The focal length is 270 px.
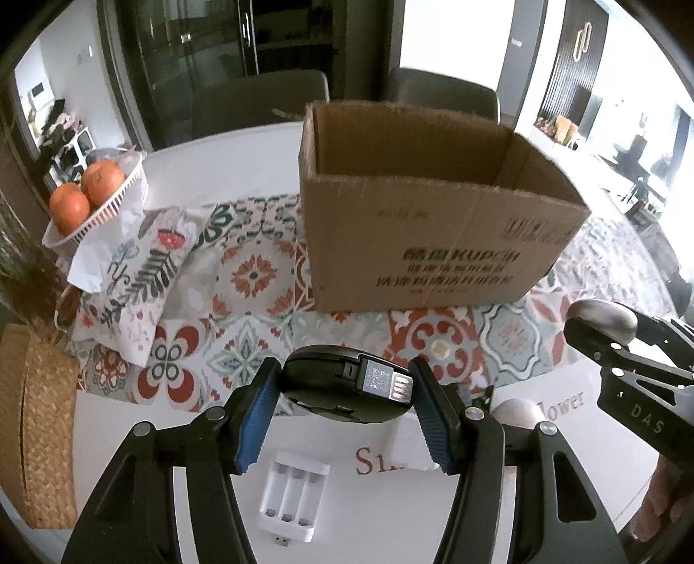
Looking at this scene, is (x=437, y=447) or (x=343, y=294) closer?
(x=437, y=447)

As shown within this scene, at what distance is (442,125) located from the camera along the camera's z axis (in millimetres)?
218

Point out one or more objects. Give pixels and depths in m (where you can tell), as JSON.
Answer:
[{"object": "white battery charger", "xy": [293, 499], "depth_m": 0.163}, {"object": "open brown cardboard box", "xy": [430, 226], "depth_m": 0.155}, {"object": "woven mat", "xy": [39, 434]}, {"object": "black computer mouse", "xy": [343, 386], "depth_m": 0.091}]

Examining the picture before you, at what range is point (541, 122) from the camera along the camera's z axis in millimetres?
1632

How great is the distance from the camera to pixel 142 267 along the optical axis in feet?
0.723

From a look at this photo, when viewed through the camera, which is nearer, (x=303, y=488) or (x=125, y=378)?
(x=303, y=488)

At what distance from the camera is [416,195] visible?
0.135m

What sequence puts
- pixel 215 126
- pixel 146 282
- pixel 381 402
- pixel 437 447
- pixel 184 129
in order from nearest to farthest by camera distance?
1. pixel 437 447
2. pixel 381 402
3. pixel 146 282
4. pixel 215 126
5. pixel 184 129

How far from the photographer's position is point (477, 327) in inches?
9.92

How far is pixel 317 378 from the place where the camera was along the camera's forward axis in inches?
3.67

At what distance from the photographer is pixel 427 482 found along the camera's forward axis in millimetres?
176

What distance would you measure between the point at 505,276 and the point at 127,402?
1.309 feet

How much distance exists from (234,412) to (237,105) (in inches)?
27.27

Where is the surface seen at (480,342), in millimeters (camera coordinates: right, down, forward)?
(139, 48, 243)

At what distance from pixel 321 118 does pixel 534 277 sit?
0.838 ft

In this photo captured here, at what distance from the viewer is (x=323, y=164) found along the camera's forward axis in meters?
0.257

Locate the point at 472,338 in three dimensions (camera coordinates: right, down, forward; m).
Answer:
(0.130, 0.044, 0.246)

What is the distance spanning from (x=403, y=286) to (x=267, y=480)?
7.72 inches
